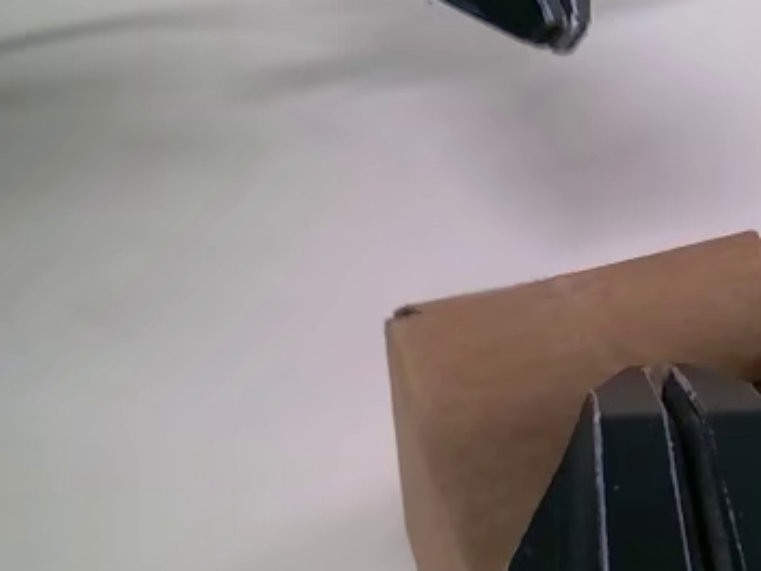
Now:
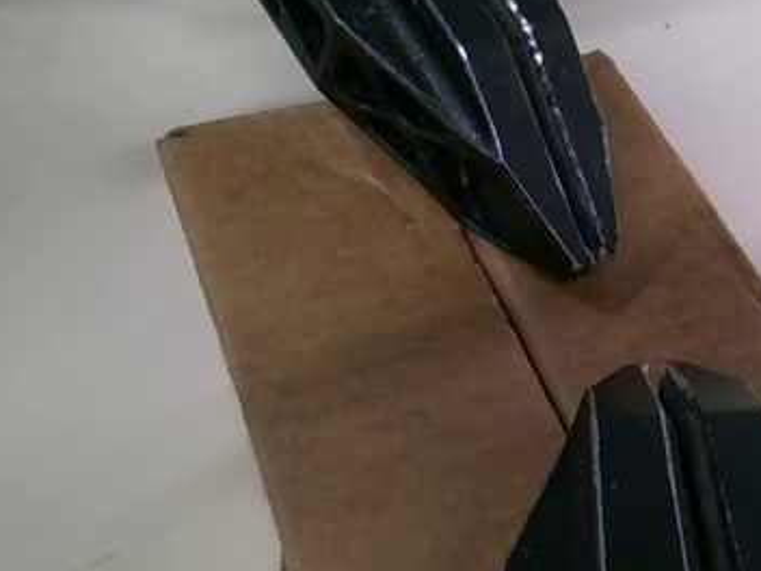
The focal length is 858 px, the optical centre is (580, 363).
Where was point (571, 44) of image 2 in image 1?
moved
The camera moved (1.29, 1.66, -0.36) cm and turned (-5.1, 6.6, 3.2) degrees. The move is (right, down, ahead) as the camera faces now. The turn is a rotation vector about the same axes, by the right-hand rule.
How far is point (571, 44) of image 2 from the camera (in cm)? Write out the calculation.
Same point in image 1: it moved, so can't triangulate
Depth ≈ 11.1 cm
